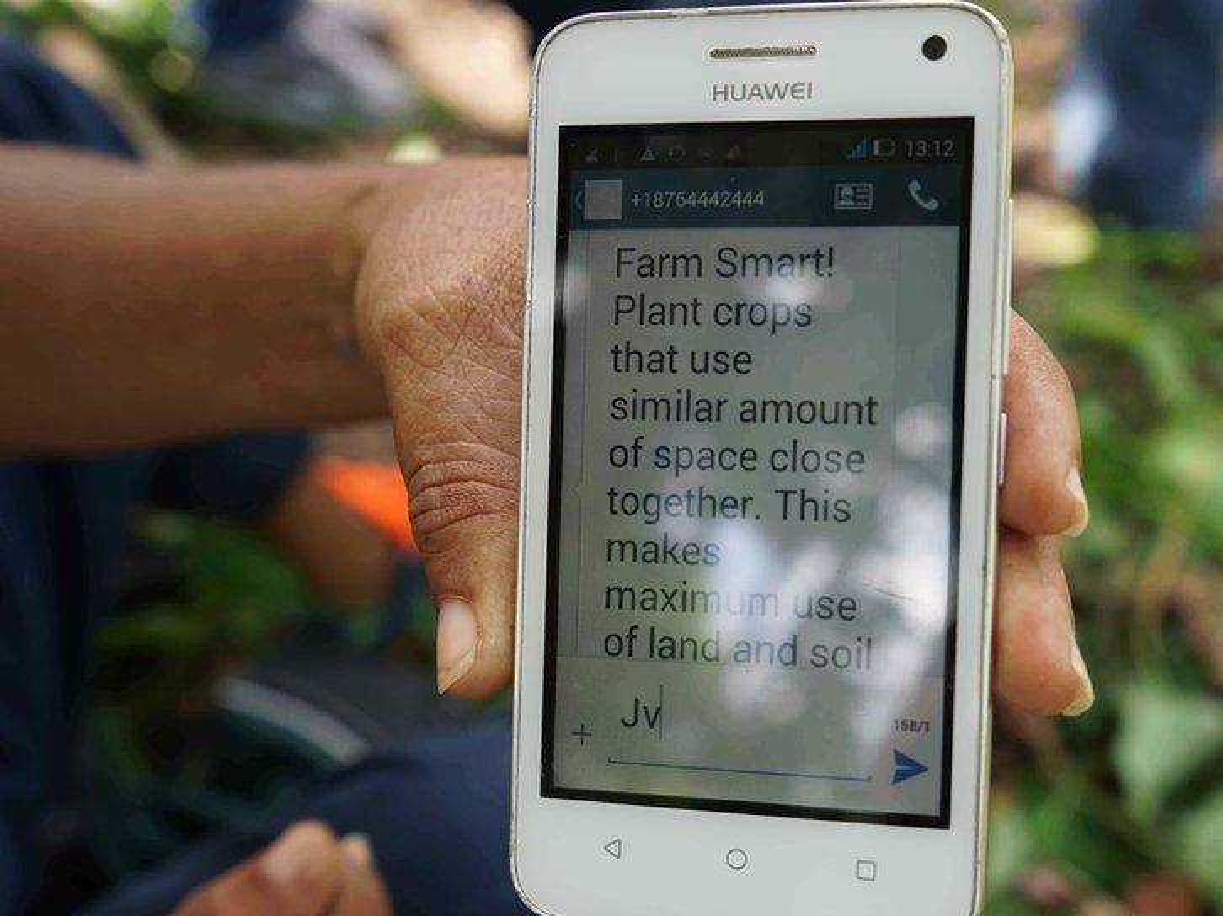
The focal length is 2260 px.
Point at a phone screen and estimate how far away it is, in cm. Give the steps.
Pixel: (757, 467)
Endpoints: (747, 810), (767, 123)
Size in the image = sqrt((767 - 747)**2 + (810 - 123)**2) = 687 px
Actual size ~ 8.7 cm
Distance = focal length * actual size / size in the image = 2260 * 8.7 / 687 = 28.6 cm
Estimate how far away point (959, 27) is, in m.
0.28
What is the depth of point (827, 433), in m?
0.28
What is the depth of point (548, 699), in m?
0.29
